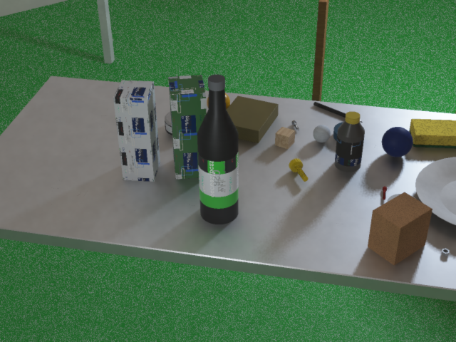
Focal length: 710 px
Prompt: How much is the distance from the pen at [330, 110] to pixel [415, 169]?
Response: 0.28 meters

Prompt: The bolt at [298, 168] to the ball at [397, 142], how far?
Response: 0.22 meters

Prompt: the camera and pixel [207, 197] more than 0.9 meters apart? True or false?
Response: True

